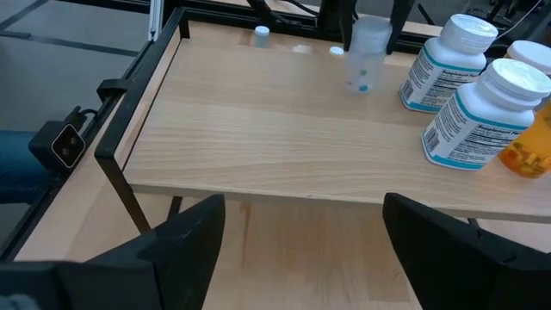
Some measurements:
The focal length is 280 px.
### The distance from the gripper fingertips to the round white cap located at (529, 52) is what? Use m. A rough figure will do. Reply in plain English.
0.27 m, roughly.

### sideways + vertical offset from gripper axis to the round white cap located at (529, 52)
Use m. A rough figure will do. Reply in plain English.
It's 0.21 m right and 0.06 m up.

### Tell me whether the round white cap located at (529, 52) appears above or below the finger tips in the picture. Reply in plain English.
In the picture, the round white cap located at (529, 52) is above the finger tips.

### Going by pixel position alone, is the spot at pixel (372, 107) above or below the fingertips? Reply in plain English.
The spot at pixel (372, 107) appears above the fingertips in the frame.

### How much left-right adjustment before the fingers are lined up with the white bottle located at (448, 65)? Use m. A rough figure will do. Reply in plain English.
I'd say 0.14 m right.

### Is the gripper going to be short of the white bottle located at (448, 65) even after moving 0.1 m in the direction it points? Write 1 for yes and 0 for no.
1

